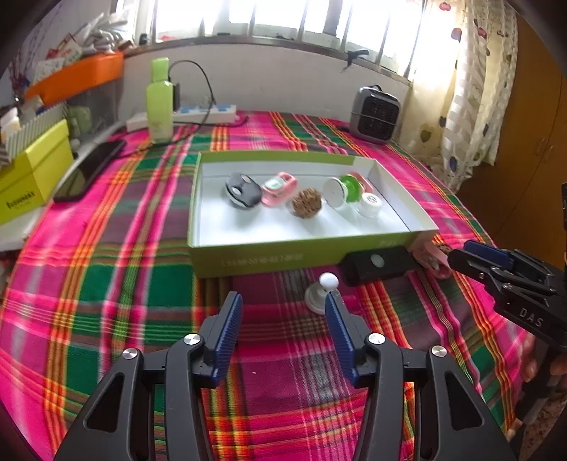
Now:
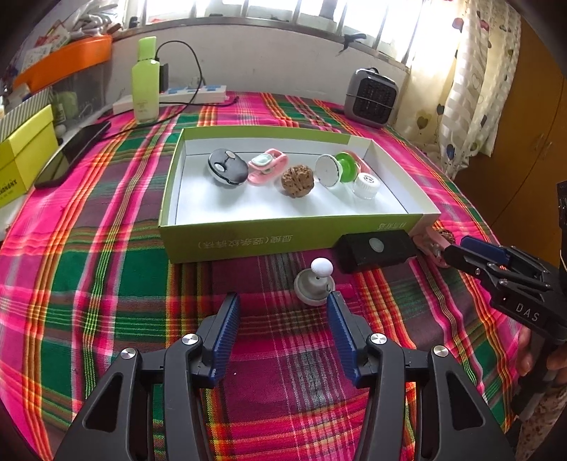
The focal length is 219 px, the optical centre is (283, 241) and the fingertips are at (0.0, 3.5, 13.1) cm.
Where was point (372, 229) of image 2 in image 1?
[374, 247]
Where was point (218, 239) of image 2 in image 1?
[240, 257]
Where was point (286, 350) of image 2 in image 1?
[298, 352]
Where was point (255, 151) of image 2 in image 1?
[267, 173]
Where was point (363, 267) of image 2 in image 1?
[366, 281]
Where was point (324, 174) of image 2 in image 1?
[331, 196]
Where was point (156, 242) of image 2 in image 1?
[181, 259]
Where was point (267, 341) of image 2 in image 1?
[282, 345]
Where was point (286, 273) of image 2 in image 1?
[297, 286]
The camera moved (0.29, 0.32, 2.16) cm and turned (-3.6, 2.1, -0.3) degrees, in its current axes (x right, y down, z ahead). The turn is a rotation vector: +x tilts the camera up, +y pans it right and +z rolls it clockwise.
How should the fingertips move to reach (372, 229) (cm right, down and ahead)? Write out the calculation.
Match in image 1: (374, 247)
Lens distortion: small
Corrected for the turn = (374, 247) rotated by (3.6, -2.1, 0.3) degrees = (365, 234)
Shift in x = 365 - 372 = -7 px, too small to triangulate
Depth by eye ≈ 15.8 cm
Right of the camera ≈ 6.8 cm
Down from the camera ≈ -0.9 cm
From the fingertips = (right, down, depth) - fingertips = (6.8, -0.9, 15.8) - (0.0, 3.5, 13.1) = (6.8, -4.4, 2.7) cm
Is that point where the fingertips would close? no
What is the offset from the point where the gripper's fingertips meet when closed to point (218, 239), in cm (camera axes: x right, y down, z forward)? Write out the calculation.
Match in image 1: (240, 257)
Lens distortion: small
Corrected for the turn = (240, 257) rotated by (3.6, -2.1, 0.3) degrees = (232, 243)
Shift in x = 232 - 218 = 14 px
Pixels from centre = 232 - 283 = -51 px
Depth = (focal length · move right - pixels from centre · move ahead) / shift = (219 · 0.29 - (-51) · 2.16) / 14 = (63.51 - (-110.16)) / 14 = 173.67 / 14 = 12.4 cm
Right of the camera = (x - centre x) · depth / focal length = (218 - 283) · 12.4 / 219 = -3.7 cm
Down from the camera = (y - centre y) · depth / focal length = (239 - 241) · 12.4 / 219 = -0.1 cm
From the fingertips = (right, down, depth) - fingertips = (-3.7, -0.1, 12.4) - (0.0, 3.5, 13.1) = (-3.7, -3.6, -0.7) cm
Is that point where the fingertips would close? no
